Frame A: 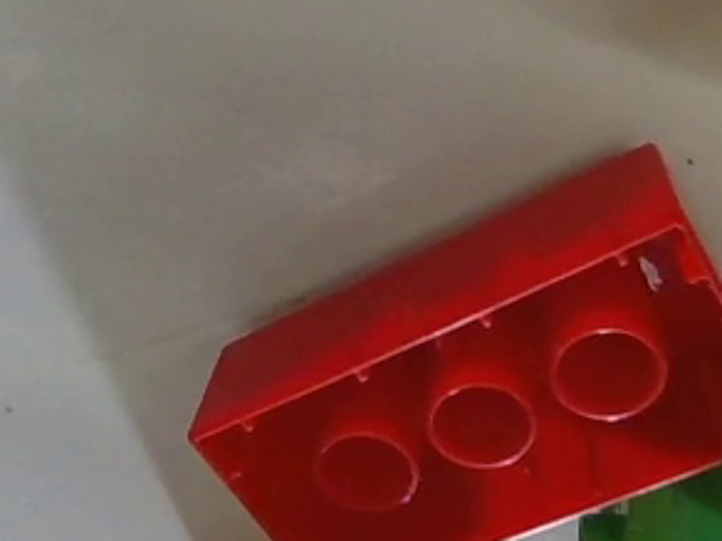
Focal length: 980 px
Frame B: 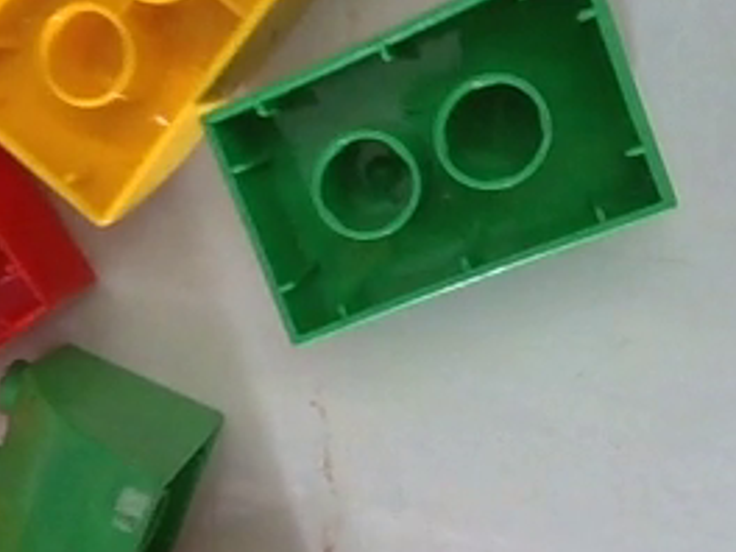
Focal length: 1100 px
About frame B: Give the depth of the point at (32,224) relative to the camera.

15.1 cm

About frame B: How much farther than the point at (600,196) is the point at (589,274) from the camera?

2.2 cm

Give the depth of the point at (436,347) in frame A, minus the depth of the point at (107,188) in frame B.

-2.7 cm

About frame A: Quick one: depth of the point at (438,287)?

11.6 cm

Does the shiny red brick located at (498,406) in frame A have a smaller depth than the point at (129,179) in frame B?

yes

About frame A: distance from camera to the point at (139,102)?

12.2 cm

